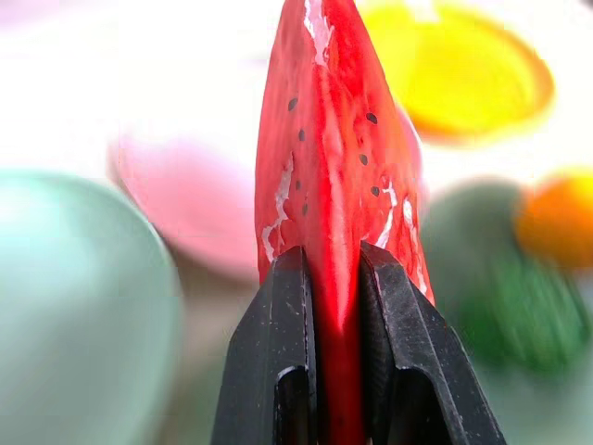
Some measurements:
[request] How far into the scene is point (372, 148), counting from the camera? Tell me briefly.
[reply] The camera's distance to point (372, 148) comes out to 107 millimeters.
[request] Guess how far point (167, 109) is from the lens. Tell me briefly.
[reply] The depth of point (167, 109) is 288 millimeters.
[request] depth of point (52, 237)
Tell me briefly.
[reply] The distance between the lens and point (52, 237) is 209 millimeters.
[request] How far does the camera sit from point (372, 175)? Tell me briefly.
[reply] Point (372, 175) is at a depth of 106 millimeters.
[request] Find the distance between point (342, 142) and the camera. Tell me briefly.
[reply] Looking through the camera, point (342, 142) is about 82 millimeters away.
